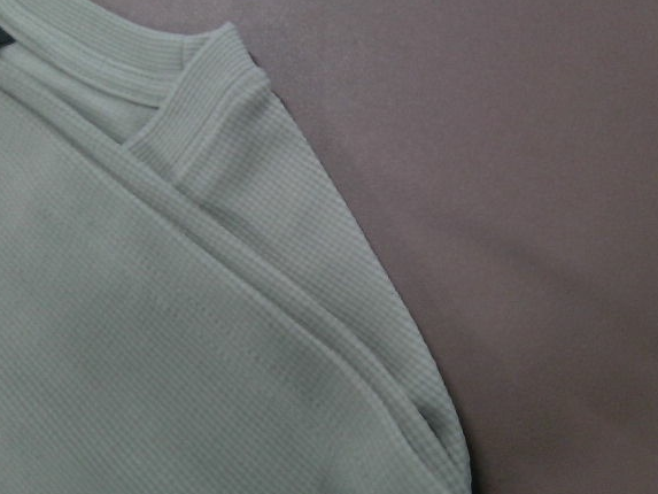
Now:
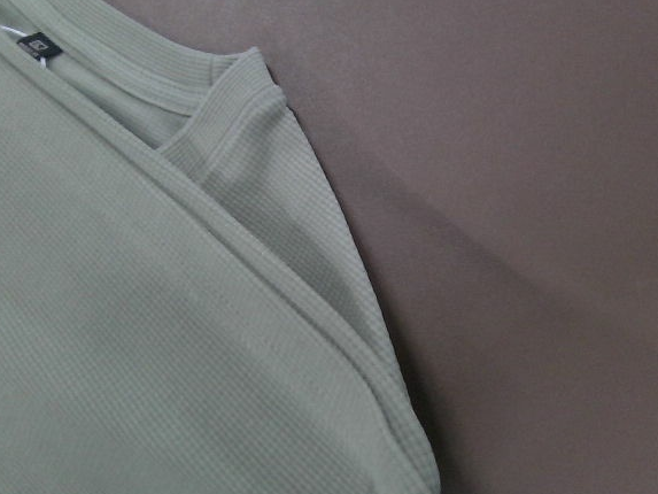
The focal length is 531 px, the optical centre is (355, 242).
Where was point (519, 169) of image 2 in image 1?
[627, 165]
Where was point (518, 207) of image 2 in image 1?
[628, 211]
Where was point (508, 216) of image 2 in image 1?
[616, 222]
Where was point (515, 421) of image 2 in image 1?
[640, 477]
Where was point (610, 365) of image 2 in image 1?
out of view
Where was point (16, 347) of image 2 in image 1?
[13, 395]
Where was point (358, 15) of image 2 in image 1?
out of view
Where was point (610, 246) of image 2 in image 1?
out of view
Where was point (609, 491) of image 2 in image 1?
out of view
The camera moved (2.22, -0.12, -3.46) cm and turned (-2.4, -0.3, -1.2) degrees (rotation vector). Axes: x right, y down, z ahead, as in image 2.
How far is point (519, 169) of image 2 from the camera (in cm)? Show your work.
Match in image 1: (627, 165)
Lens distortion: small
Without the rotation = (627, 165) rotated by (2.4, 0.3, 1.2) degrees = (634, 148)
Shift in x = 634 - 519 = 115 px
Pixels from centre = 634 - 355 = 279 px
Depth = (focal length * move right - pixels from centre * move ahead) / shift = (531 * 2.22 - 279 * (-3.46)) / 115 = (1178.82 - (-965.34)) / 115 = 2144.16 / 115 = 18.6 cm
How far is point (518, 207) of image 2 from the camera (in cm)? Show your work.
Match in image 1: (628, 211)
Lens distortion: small
Without the rotation = (628, 211) rotated by (2.4, 0.3, 1.2) degrees = (633, 194)
Shift in x = 633 - 518 = 115 px
Pixels from centre = 633 - 355 = 278 px
Depth = (focal length * move right - pixels from centre * move ahead) / shift = (531 * 2.22 - 278 * (-3.46)) / 115 = (1178.82 - (-961.88)) / 115 = 2140.7 / 115 = 18.6 cm
